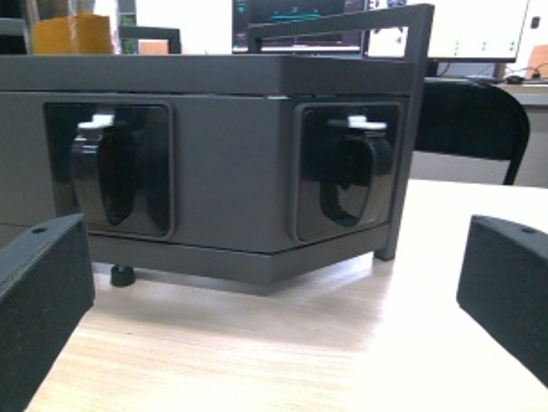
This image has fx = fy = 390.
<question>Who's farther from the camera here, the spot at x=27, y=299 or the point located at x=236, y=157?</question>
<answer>The point located at x=236, y=157 sits farther back.</answer>
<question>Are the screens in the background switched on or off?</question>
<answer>The screens in the background are switched on.</answer>
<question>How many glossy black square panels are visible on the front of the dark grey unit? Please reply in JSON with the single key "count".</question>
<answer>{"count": 2}</answer>
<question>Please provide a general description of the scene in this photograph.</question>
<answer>A dark grey, angular piece of equipment stands on a light wood-toned table, with glossy black panels bearing handle-like fittings on its front. Parts of the gripper are visible at the left and right edges of the view. Behind the table, there are a black chair and lit monitor screens.</answer>
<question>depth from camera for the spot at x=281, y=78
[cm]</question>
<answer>Somewhere near 19 centimeters.</answer>
